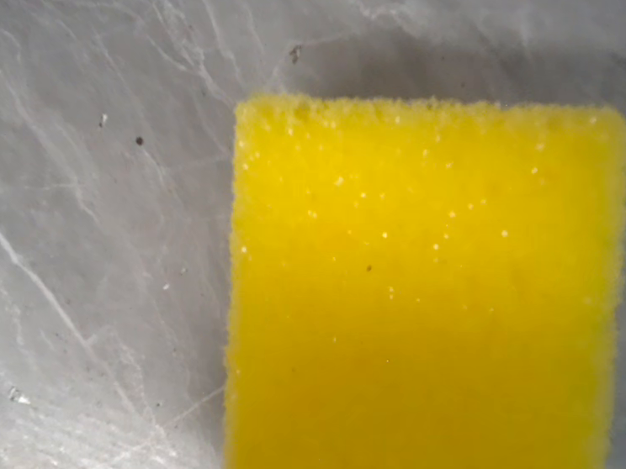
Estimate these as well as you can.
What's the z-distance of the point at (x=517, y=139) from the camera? Roughly 10.4 cm
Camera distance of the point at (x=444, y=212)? Roughly 10.6 cm
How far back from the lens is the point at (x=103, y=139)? Roughly 14.8 cm
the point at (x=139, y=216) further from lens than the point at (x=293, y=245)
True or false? True
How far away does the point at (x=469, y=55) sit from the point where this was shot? Roughly 14.2 cm
